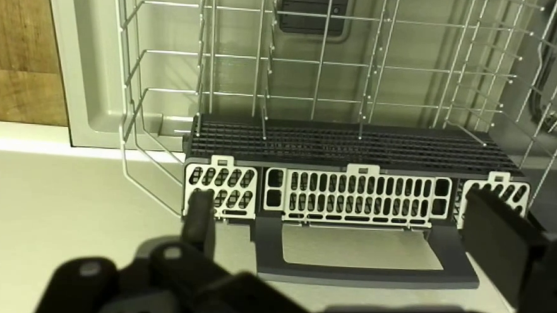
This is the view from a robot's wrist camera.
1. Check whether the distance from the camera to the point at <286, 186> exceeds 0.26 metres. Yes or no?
yes
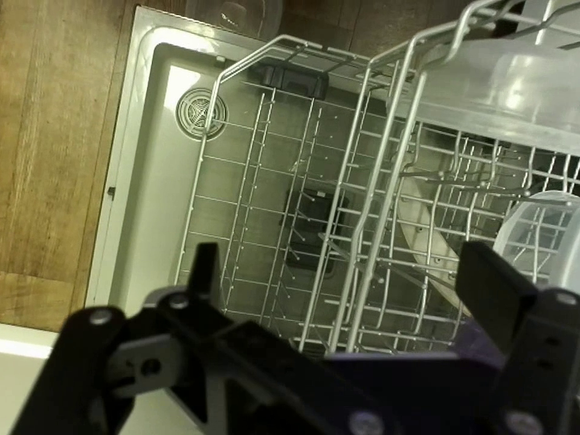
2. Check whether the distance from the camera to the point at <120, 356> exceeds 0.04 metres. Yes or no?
yes
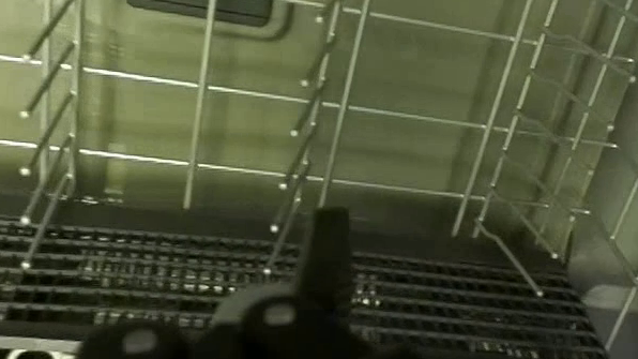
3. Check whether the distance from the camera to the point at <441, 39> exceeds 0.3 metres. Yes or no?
yes
